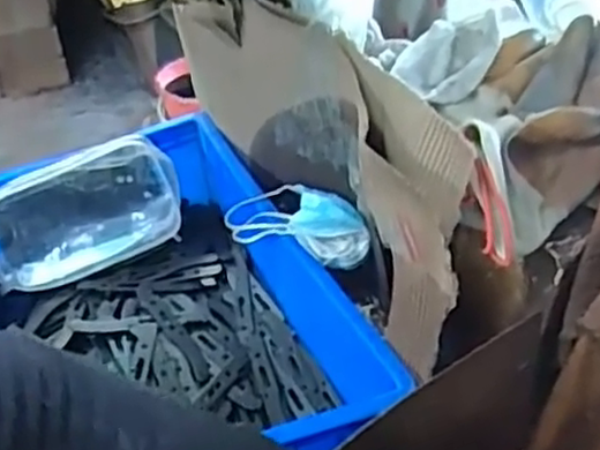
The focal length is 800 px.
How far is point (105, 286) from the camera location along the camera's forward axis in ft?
2.565

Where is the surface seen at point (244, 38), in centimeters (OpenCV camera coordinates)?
(-4.8, -16.0, 68.9)

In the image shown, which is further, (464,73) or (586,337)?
(464,73)

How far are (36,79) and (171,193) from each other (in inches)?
62.14

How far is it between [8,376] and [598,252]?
0.392 meters

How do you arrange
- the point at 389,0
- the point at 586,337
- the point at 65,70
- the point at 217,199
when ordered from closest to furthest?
1. the point at 586,337
2. the point at 389,0
3. the point at 217,199
4. the point at 65,70

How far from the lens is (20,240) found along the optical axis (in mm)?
786

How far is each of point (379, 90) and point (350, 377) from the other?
9.65 inches

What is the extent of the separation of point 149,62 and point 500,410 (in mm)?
1887

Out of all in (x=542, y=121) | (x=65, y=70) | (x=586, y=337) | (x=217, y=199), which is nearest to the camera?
(x=586, y=337)

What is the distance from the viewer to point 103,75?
2266 millimetres

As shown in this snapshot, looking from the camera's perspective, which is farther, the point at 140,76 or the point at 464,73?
the point at 140,76

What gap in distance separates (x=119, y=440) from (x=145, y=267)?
1.778 feet

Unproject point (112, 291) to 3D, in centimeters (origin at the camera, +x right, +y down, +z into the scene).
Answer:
(-18.2, 6.4, 77.8)

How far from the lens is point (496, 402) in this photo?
1.716 feet

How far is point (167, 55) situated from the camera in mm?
2120

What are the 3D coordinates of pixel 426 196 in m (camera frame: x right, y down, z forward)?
(0.078, -0.018, 0.498)

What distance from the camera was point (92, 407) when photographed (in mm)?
282

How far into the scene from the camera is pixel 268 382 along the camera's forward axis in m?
0.714

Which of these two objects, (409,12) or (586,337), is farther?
(409,12)

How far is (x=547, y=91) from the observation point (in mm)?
577

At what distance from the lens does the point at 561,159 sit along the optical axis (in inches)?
21.36

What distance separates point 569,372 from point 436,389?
93mm
